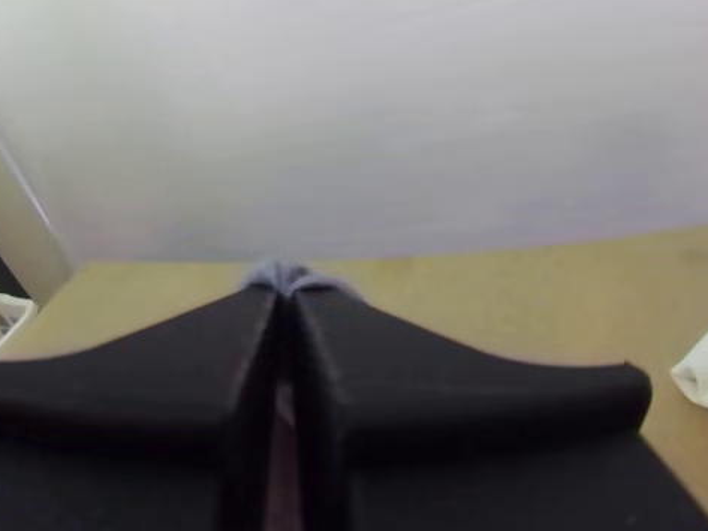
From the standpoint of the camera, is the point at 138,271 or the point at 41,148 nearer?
the point at 138,271

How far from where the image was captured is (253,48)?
1.882ft

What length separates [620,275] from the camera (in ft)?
1.35

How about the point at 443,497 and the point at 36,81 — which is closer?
the point at 443,497

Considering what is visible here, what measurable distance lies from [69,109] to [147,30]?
291mm

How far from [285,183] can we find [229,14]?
0.25 meters

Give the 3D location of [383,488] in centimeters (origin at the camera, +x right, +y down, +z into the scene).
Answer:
(0.3, 1.9, 4.1)

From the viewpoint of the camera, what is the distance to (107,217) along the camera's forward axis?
0.96 metres

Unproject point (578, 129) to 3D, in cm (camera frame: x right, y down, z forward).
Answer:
(24.4, -13.3, 50.1)

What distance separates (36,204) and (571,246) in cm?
115.6

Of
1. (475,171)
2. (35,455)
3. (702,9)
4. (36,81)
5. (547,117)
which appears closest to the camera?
(35,455)

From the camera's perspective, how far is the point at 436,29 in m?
0.48

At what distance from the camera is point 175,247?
92.0 centimetres

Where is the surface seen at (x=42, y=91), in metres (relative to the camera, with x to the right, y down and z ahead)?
(-0.579, -0.304, 0.791)

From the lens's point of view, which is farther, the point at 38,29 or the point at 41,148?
the point at 41,148

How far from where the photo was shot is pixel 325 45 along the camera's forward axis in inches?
21.23

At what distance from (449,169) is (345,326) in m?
0.55

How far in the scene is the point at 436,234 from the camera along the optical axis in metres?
0.67

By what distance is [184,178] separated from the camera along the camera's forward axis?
30.74 inches

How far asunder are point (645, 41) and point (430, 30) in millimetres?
227

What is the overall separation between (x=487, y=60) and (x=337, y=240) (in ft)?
1.14

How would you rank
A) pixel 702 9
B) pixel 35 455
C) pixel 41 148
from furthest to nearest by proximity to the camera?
pixel 41 148 > pixel 702 9 > pixel 35 455

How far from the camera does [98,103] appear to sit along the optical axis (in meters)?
0.75
